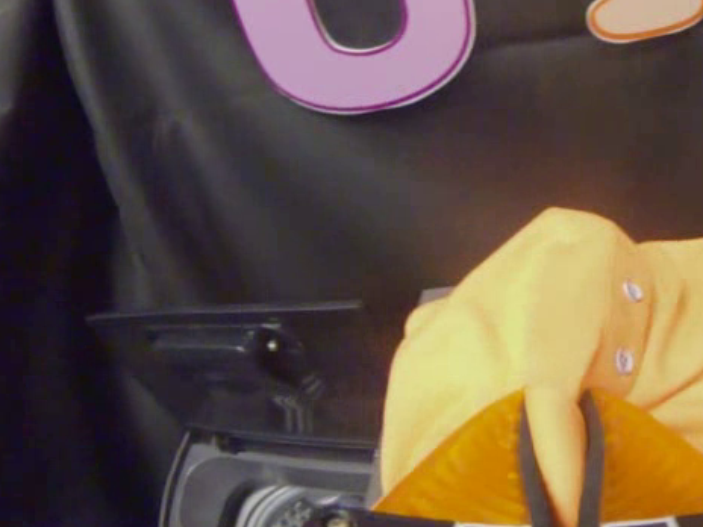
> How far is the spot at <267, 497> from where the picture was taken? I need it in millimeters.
around 598 millimeters
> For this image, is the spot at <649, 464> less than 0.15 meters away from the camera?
yep
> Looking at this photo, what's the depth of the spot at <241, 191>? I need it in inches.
around 25.4 inches
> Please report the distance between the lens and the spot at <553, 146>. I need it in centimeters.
around 45.3 centimeters
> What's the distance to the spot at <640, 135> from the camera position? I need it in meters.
around 0.408 meters
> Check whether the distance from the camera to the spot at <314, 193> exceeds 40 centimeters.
yep
